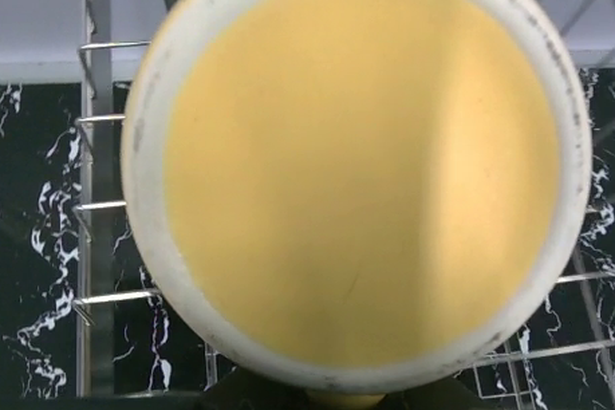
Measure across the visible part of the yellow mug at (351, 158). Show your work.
Actual size ≈ 6.4 cm
Edges: (130, 225), (581, 90)
Apparent size = √((581 - 130)² + (225 - 90)²) = 471 px
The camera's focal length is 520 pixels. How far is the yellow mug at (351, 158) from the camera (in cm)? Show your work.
Depth = focal length × actual size / apparent size = 520 × 6.4 / 471 = 7.1 cm
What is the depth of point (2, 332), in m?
0.506
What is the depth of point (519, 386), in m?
0.127
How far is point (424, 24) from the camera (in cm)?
6.8
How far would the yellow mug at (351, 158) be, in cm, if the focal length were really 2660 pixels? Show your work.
Depth = focal length × actual size / apparent size = 2660 × 6.4 / 471 = 36.1 cm
